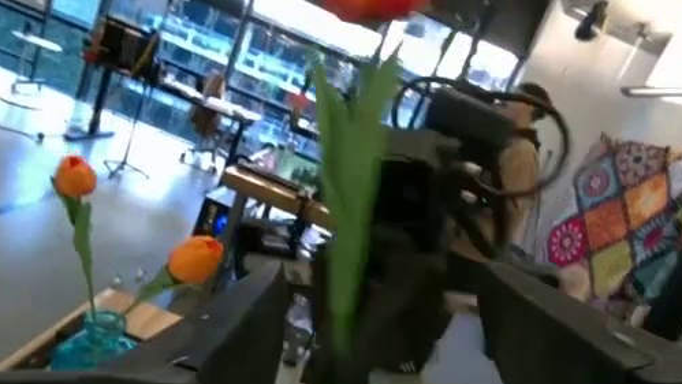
range to the spot at pixel (674, 101): 3.91 m
camera-to-spot at pixel (364, 327) distance: 0.20 m
the spot at pixel (186, 140) z distance from camera: 4.27 m
the spot at pixel (168, 28) camera range: 4.23 m
